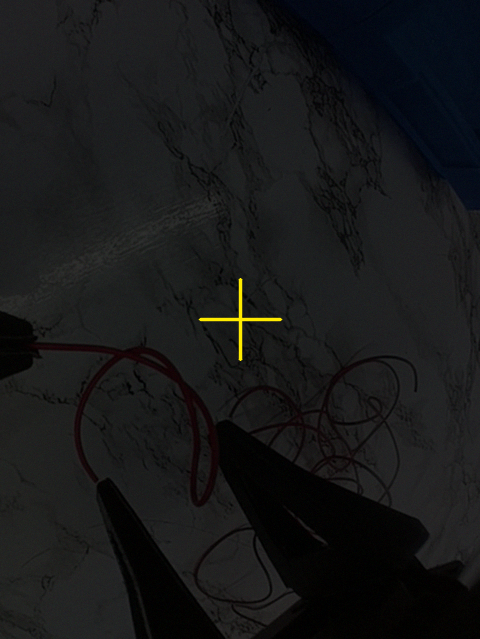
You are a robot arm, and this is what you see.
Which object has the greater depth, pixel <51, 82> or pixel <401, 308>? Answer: Pixel <401, 308>
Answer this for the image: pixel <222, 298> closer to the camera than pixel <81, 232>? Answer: No
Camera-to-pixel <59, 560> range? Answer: 0.184 meters
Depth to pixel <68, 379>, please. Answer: 0.174 meters
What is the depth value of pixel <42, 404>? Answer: 0.170 meters
